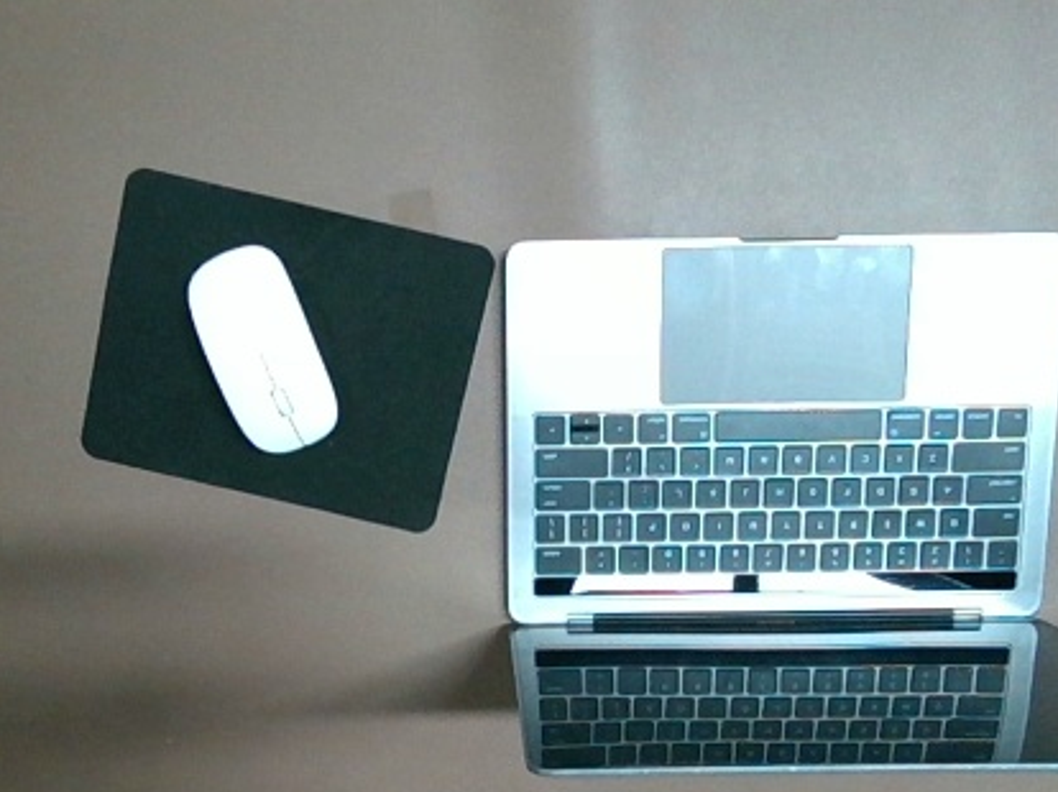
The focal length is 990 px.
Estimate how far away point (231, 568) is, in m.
0.569
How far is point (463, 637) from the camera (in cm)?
57.2
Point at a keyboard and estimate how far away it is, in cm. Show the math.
Location: (905, 489)
Edges: (535, 496), (1023, 496)
Apparent size = 1023 − 535 = 488 px
Real size ≈ 27.1 cm
Depth = focal length × real size / apparent size = 990 × 27.1 / 488 = 55.0 cm
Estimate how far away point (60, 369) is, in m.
0.553
